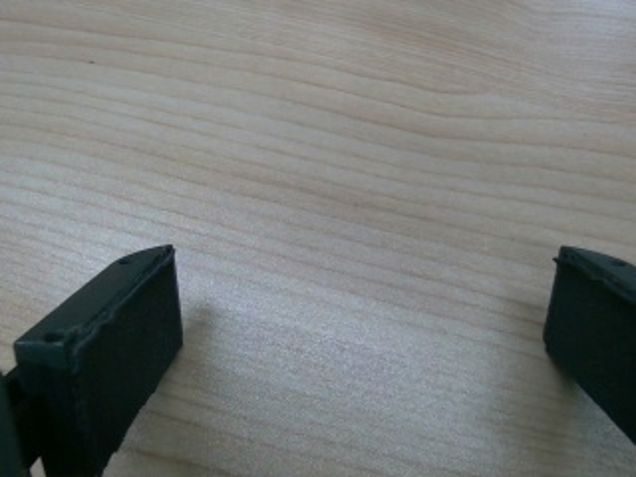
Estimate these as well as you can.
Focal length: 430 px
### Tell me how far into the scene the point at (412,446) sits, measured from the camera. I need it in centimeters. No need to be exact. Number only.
9

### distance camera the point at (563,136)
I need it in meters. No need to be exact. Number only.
0.13

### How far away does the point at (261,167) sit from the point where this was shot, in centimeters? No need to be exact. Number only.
13

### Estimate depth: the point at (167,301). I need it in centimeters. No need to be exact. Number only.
8

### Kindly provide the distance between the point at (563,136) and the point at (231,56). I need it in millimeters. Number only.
109

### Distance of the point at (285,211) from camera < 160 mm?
Yes

